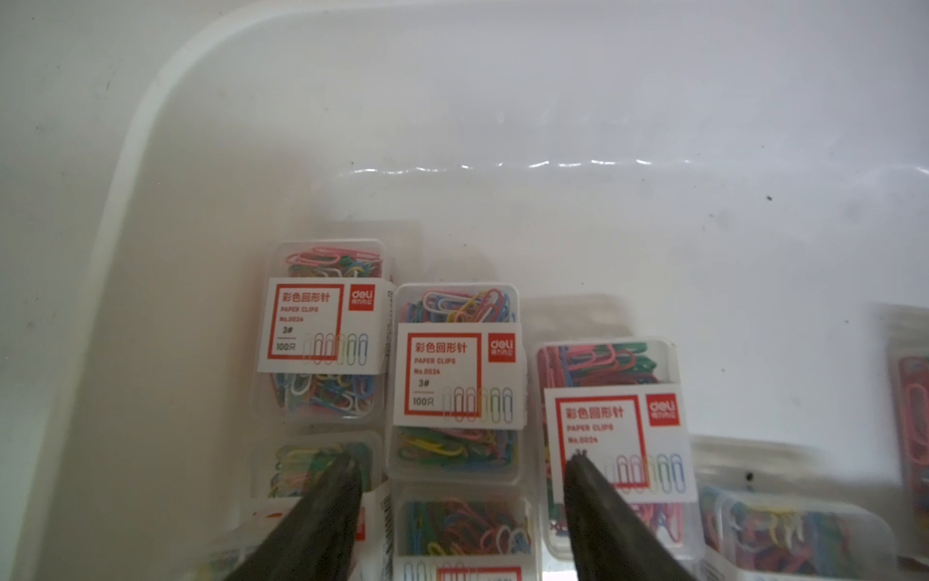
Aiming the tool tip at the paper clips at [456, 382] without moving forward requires 0.3cm left and 0.4cm up.
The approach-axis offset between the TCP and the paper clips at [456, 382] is 3.1cm.
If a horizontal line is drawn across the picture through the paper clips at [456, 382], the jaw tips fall below it.
